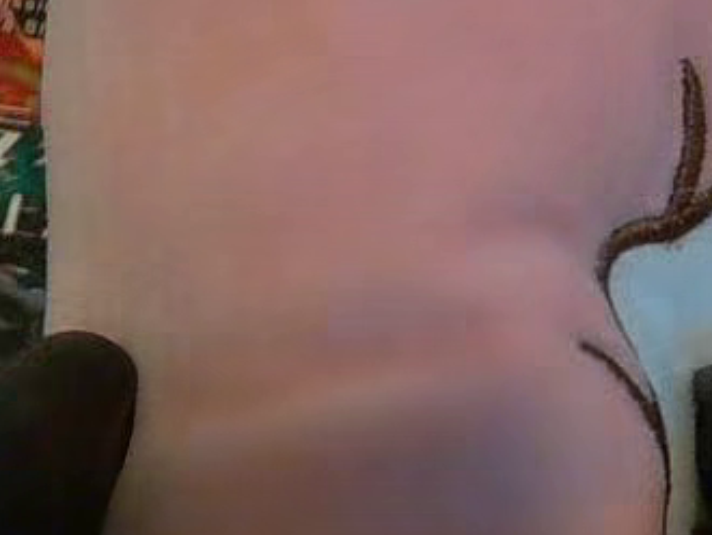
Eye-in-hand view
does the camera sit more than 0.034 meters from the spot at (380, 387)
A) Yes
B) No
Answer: A)
